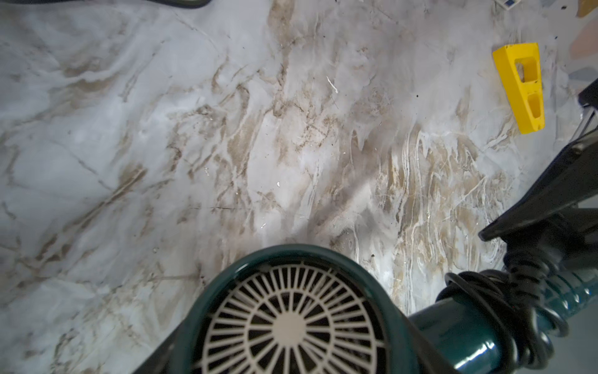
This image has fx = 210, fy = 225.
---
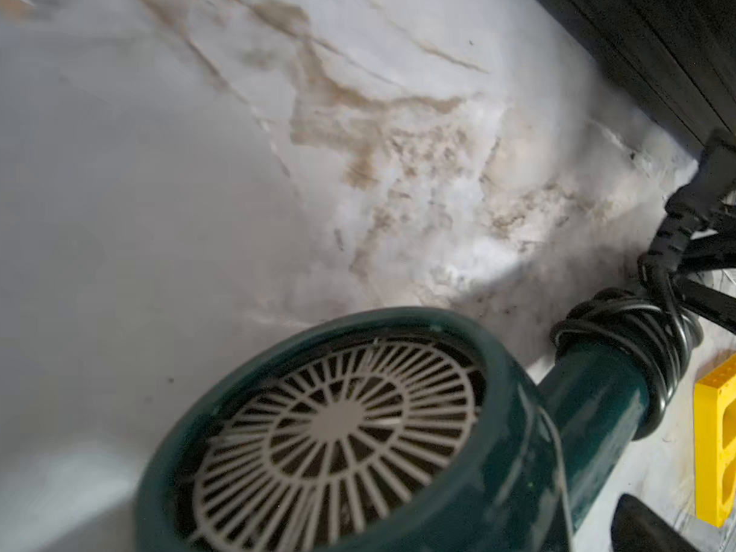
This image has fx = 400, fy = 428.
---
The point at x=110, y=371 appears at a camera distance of 88 millimeters.
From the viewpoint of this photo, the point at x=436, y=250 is 128 millimeters away.
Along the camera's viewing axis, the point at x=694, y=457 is 280 millimeters out.
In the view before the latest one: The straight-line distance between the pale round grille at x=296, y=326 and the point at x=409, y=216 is 216 millimeters.
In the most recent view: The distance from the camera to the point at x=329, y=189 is 108 millimeters.
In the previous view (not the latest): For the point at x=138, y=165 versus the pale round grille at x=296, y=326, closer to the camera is the pale round grille at x=296, y=326.
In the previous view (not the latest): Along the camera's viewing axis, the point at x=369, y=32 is 232 millimeters out.
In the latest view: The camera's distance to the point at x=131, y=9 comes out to 85 millimeters.
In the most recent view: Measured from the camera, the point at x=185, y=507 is 70 millimeters away.
